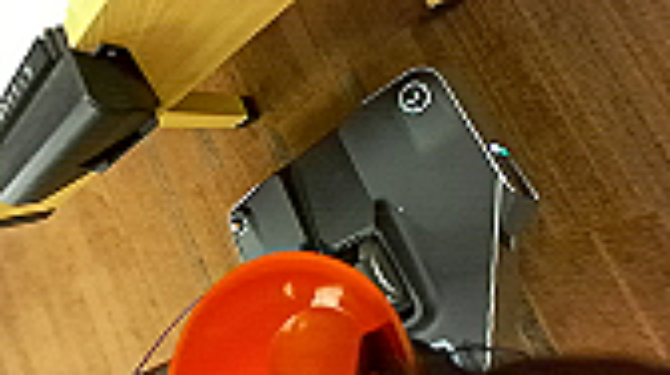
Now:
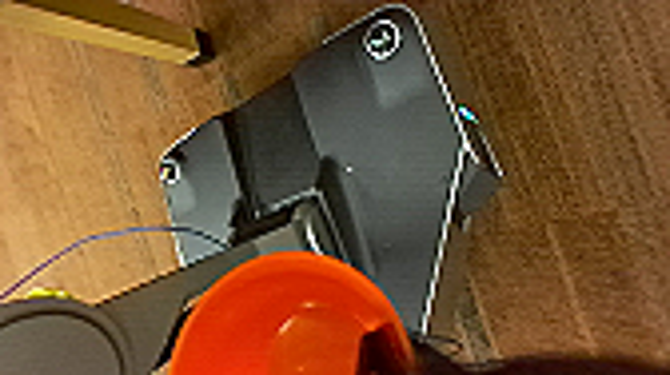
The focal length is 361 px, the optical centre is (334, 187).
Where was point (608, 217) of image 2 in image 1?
[649, 219]
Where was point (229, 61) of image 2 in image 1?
[273, 120]
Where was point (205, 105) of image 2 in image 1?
[255, 160]
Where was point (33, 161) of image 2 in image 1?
[105, 225]
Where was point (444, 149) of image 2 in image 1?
[481, 184]
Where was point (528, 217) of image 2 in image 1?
[571, 227]
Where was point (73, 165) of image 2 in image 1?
[141, 225]
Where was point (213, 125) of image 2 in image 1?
[273, 180]
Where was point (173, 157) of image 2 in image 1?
[240, 212]
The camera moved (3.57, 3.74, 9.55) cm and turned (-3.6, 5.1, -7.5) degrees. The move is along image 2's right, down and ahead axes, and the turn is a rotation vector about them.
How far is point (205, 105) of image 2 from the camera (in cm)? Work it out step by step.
Same point in image 1: (255, 160)
Lens distortion: small
Without the rotation = (255, 160) rotated by (3.6, -5.1, 7.5) degrees = (226, 124)
Shift in x = 226 - 205 = 21 px
Pixels from centre = 226 - 334 = -108 px
Depth = (focal length * move right - pixels from centre * move ahead) / shift = (361 * 3.57 - (-108) * 9.55) / 21 = (1288.77 - (-1031.4)) / 21 = 2320.17 / 21 = 110.5 cm
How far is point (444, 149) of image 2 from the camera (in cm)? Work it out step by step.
Same point in image 1: (481, 184)
Lens distortion: small
Without the rotation = (481, 184) rotated by (3.6, -5.1, 7.5) degrees = (446, 178)
Shift in y = 178 - 149 = 29 px
Pixels from centre = 178 - 187 = -9 px
Depth = (focal length * move down - pixels from centre * move ahead) / shift = (361 * 3.74 - (-9) * 9.55) / 29 = (1350.14 - (-85.95)) / 29 = 1436.09 / 29 = 49.5 cm
